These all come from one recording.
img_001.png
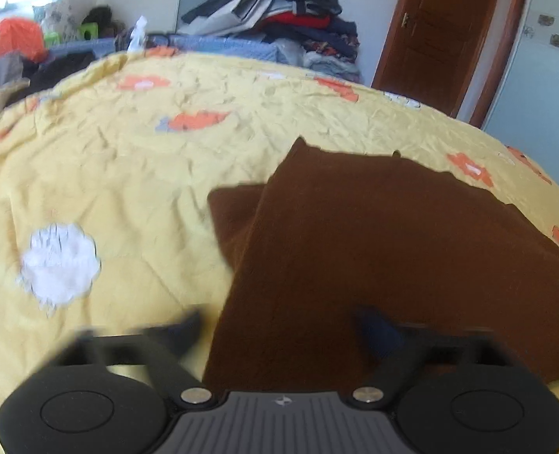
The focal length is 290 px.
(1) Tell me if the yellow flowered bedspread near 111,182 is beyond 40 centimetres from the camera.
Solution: No.
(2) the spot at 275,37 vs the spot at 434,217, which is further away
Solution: spot at 275,37
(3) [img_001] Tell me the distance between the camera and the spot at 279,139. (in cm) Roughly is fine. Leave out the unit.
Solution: 32
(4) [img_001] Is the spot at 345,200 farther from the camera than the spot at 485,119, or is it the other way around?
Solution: spot at 485,119
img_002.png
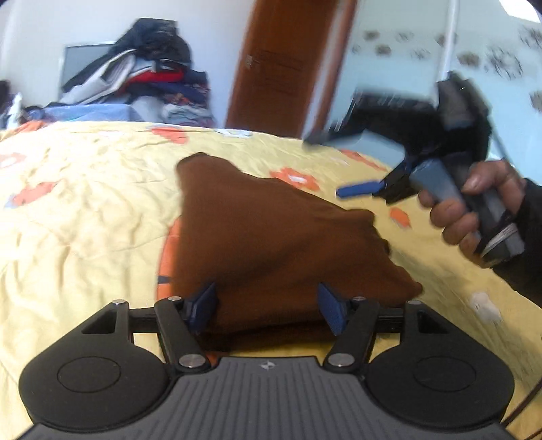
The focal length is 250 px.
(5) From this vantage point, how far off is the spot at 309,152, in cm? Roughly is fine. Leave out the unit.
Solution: 68
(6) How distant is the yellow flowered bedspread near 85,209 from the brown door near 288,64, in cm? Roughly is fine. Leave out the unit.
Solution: 262
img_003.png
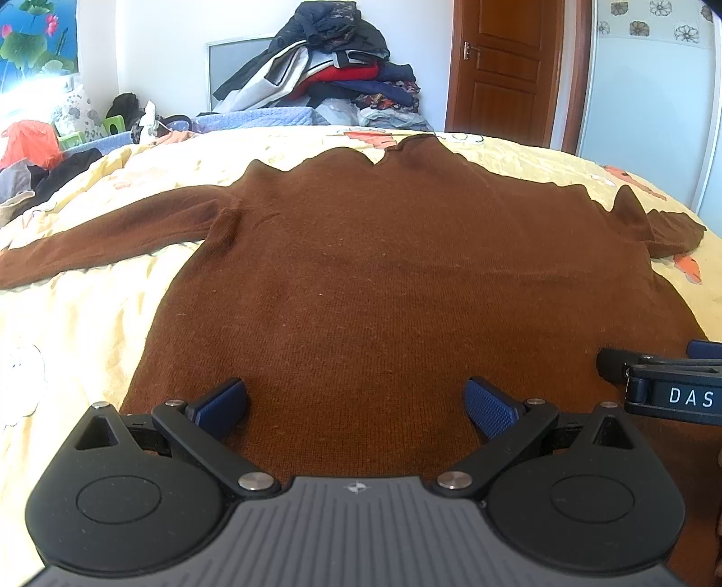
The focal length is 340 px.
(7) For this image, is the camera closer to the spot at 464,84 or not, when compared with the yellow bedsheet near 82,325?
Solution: No.
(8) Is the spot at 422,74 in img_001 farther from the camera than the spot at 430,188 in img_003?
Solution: Yes.
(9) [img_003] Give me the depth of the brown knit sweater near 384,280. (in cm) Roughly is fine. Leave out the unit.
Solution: 21
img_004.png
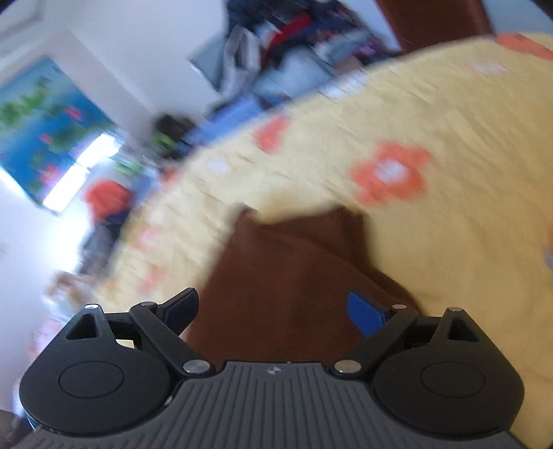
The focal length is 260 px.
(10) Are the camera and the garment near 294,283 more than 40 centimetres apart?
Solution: No.
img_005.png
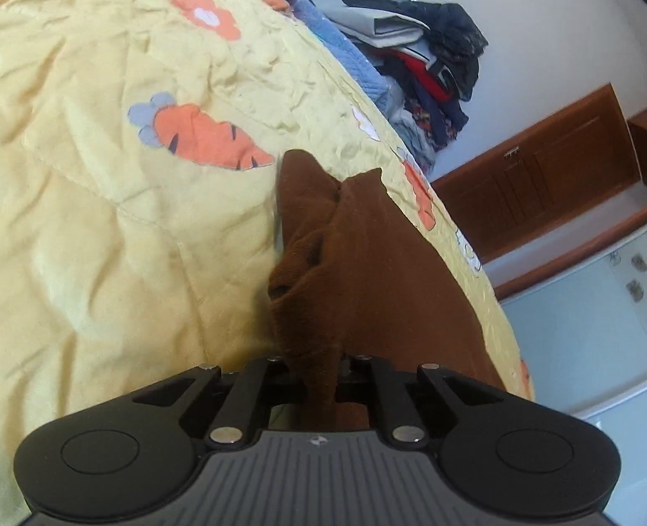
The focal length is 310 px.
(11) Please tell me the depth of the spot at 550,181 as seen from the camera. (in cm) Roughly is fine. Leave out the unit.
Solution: 192
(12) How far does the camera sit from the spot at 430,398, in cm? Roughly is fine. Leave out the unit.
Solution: 8
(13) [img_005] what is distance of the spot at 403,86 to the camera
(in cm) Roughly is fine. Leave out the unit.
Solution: 156
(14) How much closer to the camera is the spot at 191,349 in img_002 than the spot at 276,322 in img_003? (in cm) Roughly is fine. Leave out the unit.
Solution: 11
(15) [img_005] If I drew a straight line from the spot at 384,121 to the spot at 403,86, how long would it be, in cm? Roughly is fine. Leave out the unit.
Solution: 133
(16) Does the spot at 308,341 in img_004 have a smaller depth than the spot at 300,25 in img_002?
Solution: Yes.
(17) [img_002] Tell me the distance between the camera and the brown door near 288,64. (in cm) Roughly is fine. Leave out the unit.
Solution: 222
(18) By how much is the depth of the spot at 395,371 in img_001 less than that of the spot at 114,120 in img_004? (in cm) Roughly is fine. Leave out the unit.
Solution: 210
